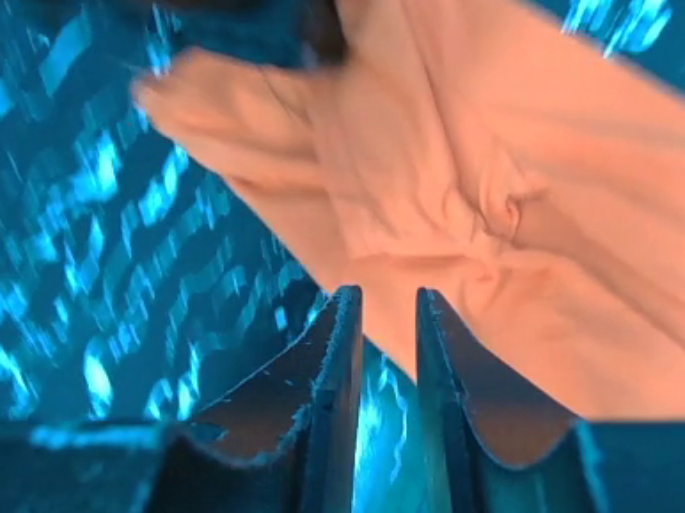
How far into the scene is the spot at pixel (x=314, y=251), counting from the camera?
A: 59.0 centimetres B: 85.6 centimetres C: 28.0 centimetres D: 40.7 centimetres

D: 40.7 centimetres

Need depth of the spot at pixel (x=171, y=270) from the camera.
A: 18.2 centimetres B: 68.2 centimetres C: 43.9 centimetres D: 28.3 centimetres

C: 43.9 centimetres

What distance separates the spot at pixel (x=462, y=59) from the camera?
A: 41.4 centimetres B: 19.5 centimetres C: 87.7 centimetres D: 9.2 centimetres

A: 41.4 centimetres

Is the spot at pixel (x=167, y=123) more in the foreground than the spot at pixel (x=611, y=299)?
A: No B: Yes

A: No

